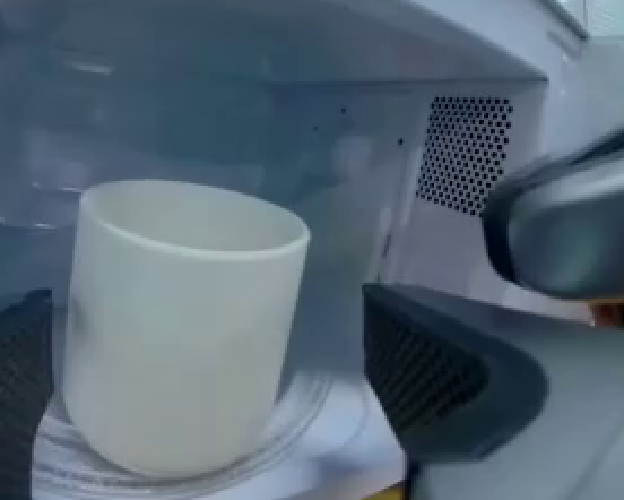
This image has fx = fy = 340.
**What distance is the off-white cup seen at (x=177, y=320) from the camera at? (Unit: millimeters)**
The camera is 93 mm from the off-white cup seen at (x=177, y=320).

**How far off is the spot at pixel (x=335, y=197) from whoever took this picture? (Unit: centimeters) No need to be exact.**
Maybe 26 cm.

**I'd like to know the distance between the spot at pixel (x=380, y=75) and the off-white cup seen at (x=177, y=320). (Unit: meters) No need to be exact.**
0.18 m or so.

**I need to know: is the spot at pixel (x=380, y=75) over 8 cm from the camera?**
yes

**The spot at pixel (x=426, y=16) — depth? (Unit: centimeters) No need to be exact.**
Looks like 9 cm.

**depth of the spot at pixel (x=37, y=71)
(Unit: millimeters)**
That's 208 mm.

